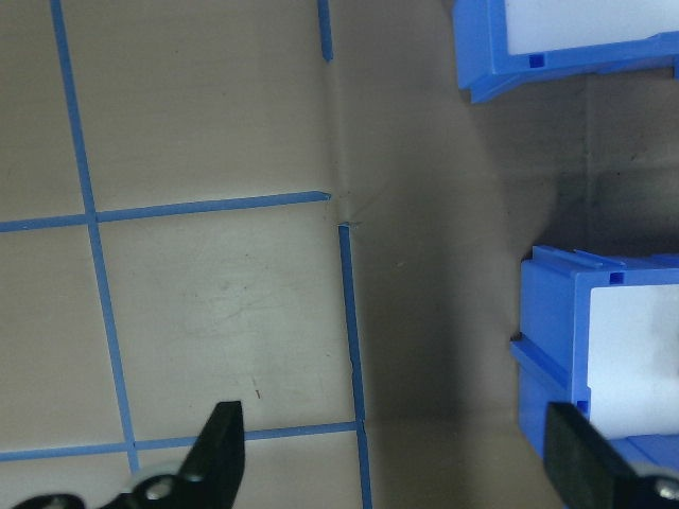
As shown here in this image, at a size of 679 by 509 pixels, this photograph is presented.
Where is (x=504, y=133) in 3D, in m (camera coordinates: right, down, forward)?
(0.152, -0.116, 0.465)

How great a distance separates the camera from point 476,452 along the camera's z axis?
1.679 ft

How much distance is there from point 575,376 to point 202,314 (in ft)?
1.11

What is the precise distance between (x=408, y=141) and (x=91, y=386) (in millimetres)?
401

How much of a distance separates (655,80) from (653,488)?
18.69 inches

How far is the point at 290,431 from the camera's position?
1.664 ft

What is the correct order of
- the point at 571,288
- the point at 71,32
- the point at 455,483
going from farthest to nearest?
the point at 455,483 → the point at 71,32 → the point at 571,288

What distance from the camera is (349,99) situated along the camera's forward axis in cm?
46.0

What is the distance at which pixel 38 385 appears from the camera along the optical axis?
499 millimetres

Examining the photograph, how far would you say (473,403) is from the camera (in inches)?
19.84

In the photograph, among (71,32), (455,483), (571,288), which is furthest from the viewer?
(455,483)

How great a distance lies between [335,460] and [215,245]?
255mm

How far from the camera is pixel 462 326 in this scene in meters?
0.49

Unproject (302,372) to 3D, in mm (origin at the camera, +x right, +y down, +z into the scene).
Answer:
(-42, 120, 498)

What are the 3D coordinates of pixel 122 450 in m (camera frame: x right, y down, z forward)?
(-0.230, 0.203, 0.510)

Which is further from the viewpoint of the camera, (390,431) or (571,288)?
(390,431)

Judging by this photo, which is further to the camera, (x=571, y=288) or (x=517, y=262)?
(x=517, y=262)

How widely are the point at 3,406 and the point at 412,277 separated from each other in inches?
17.25

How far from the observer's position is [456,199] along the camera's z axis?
0.47 meters

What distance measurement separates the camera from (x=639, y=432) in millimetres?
445

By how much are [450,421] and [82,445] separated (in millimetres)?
383

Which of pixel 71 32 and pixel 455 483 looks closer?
pixel 71 32

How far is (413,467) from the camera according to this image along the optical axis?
514 millimetres
